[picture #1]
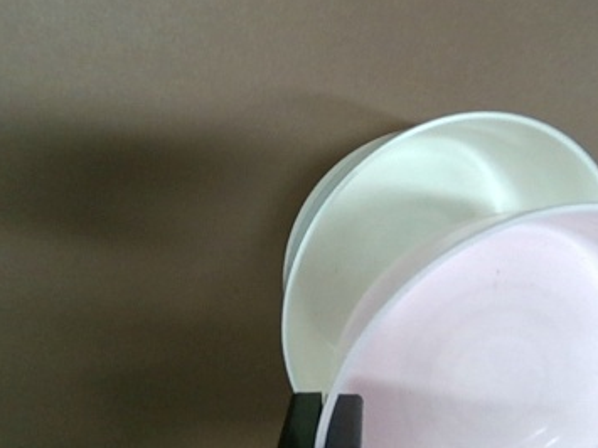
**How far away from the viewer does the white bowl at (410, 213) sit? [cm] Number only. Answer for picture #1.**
22.8

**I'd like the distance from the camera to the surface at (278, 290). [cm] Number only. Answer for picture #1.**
23.4

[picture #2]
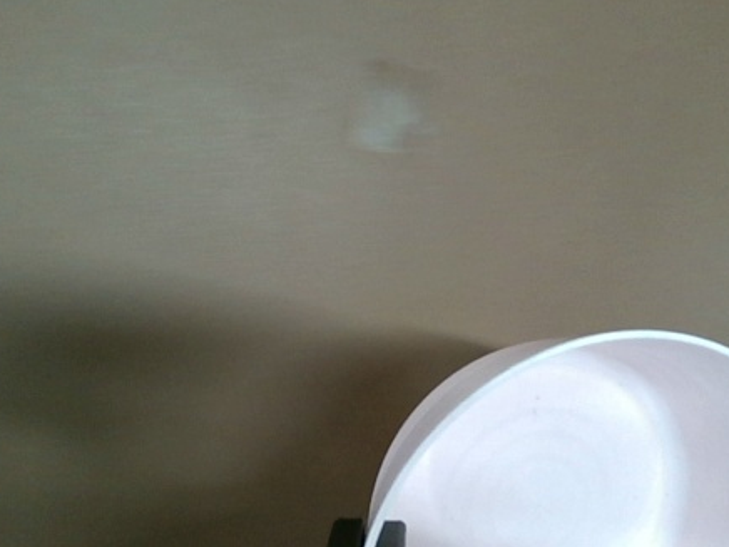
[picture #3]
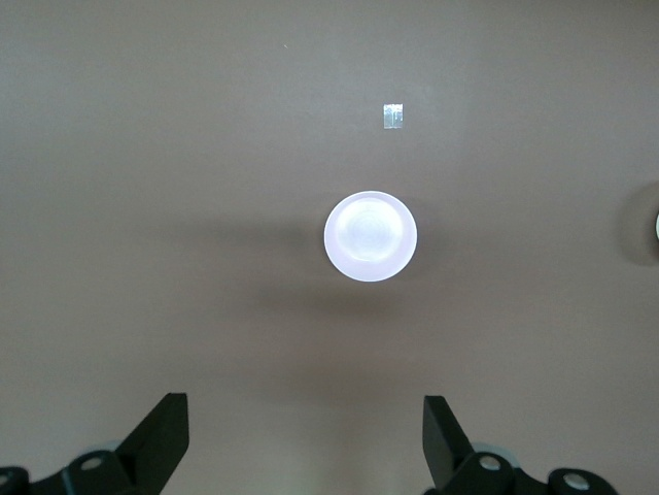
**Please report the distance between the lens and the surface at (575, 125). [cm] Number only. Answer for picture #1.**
24.9

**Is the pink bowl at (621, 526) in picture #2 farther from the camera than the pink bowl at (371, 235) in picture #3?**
No.

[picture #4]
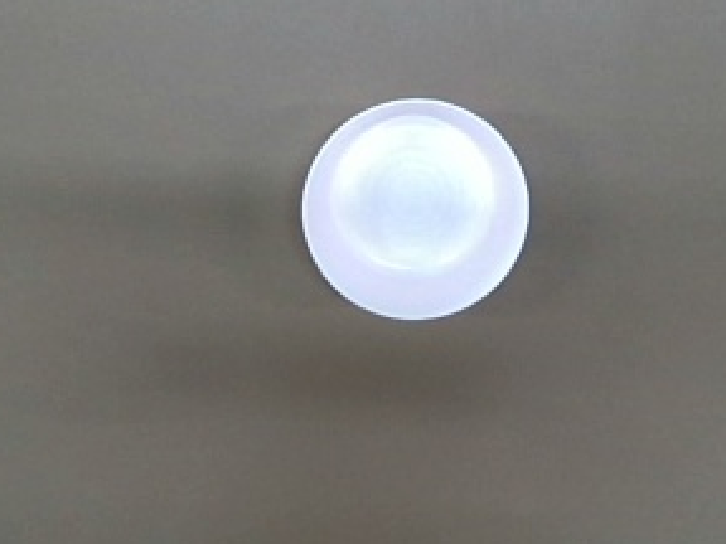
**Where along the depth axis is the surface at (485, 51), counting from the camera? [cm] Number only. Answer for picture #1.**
23.0

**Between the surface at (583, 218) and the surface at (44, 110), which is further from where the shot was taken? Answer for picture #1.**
surface at (44, 110)

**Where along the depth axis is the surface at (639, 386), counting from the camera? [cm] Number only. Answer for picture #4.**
58.8

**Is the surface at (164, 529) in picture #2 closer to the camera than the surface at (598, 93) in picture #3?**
Yes.

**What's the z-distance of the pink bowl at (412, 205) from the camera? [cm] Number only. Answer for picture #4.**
55.7

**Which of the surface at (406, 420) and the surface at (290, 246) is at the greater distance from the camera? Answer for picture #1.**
surface at (290, 246)

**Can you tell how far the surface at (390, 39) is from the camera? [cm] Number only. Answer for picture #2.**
20.4

